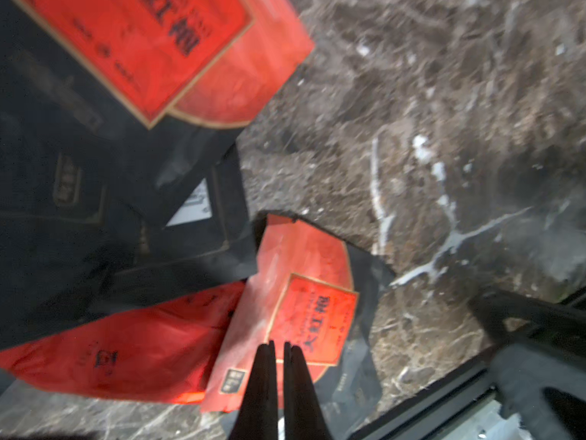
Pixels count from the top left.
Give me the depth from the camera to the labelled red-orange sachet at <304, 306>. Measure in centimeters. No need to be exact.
12 centimetres

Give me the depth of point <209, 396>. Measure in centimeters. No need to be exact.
11 centimetres

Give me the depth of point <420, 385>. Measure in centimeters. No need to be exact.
20 centimetres

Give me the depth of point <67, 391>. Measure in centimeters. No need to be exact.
8 centimetres

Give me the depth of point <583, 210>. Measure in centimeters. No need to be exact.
27 centimetres

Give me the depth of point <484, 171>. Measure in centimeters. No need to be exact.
18 centimetres

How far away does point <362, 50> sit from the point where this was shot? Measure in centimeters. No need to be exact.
11 centimetres

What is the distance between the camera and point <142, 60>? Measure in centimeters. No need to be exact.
7 centimetres

